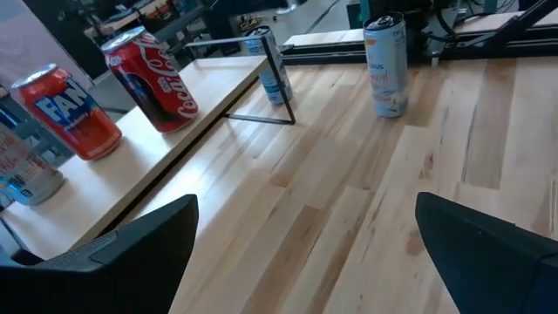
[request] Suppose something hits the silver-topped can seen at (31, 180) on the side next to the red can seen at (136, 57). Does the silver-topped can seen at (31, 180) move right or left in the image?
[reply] left
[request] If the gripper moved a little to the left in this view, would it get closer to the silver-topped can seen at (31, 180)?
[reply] yes
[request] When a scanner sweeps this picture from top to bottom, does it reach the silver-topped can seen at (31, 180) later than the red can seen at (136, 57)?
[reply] yes
